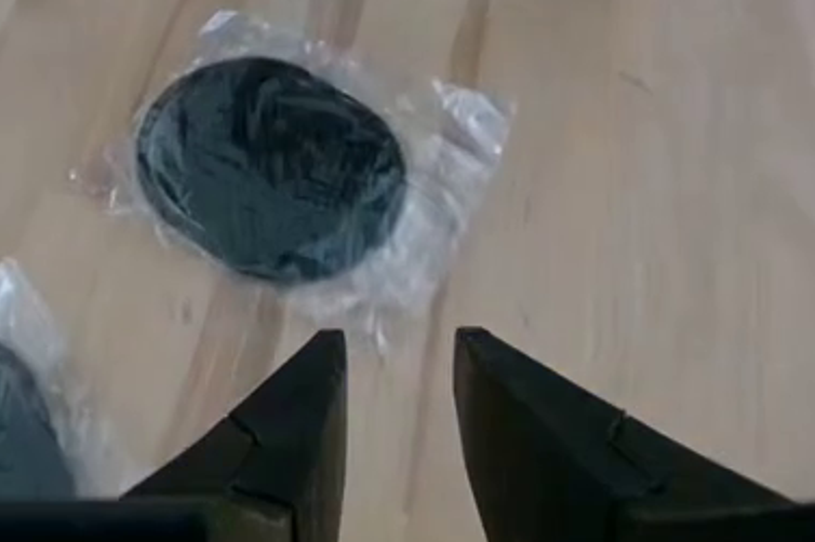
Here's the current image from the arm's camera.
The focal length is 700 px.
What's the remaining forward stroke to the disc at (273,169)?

About 13.5 centimeters.

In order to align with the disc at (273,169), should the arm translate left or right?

Left!

